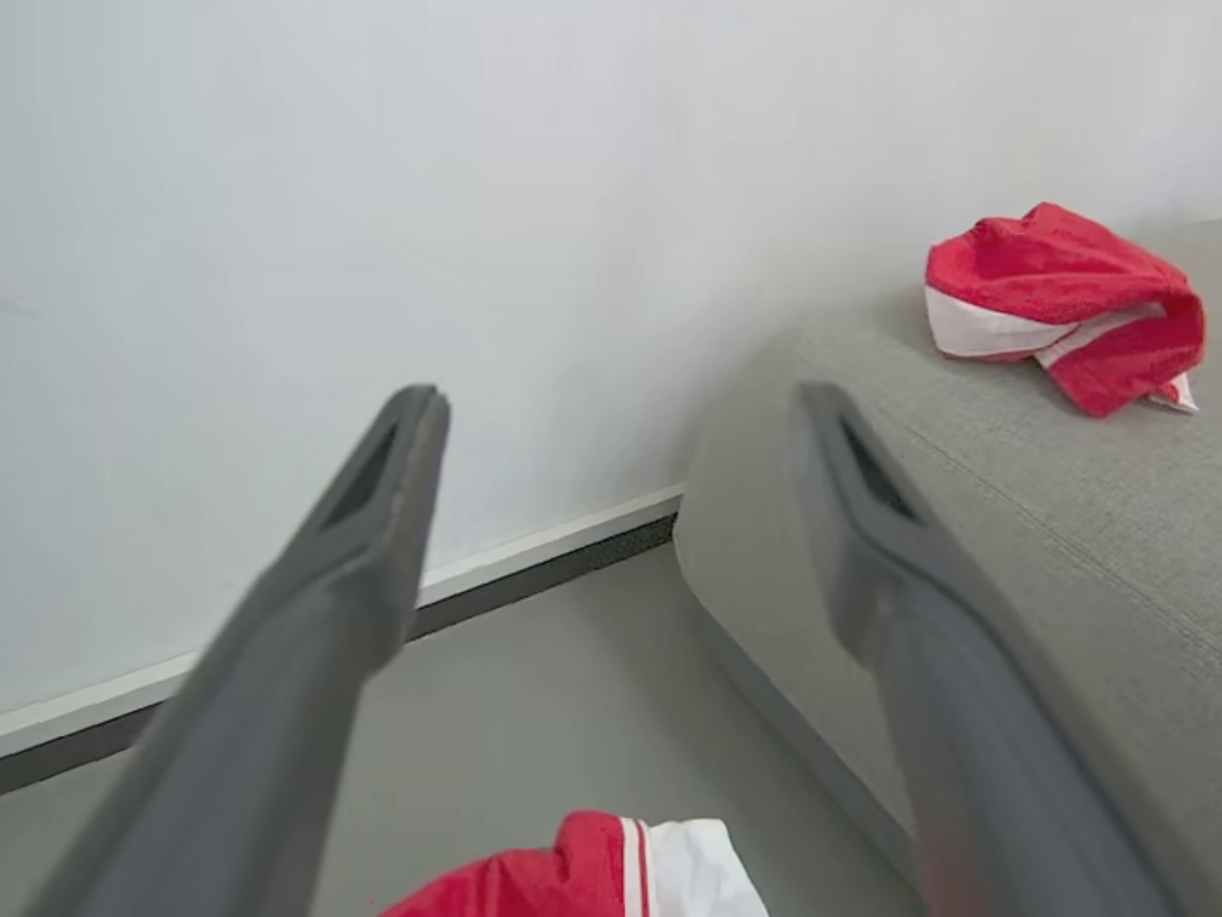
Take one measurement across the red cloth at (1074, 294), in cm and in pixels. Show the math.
Actual size ≈ 17.0 cm
Endpoints: (981, 220), (1177, 376)
Size in pixels = √((1177 − 981)² + (376 − 220)²) = 251 px
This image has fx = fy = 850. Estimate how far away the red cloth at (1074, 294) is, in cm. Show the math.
Depth = focal length × actual size ÷ size in pixels = 850 × 17.0 ÷ 251 = 57.6 cm
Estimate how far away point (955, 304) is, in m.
0.555
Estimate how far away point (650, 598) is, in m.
0.829
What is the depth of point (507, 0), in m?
0.514
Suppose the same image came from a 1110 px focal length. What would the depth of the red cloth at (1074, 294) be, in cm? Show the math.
Depth = focal length × actual size ÷ size in pixels = 1110 × 17.0 ÷ 251 = 75.2 cm
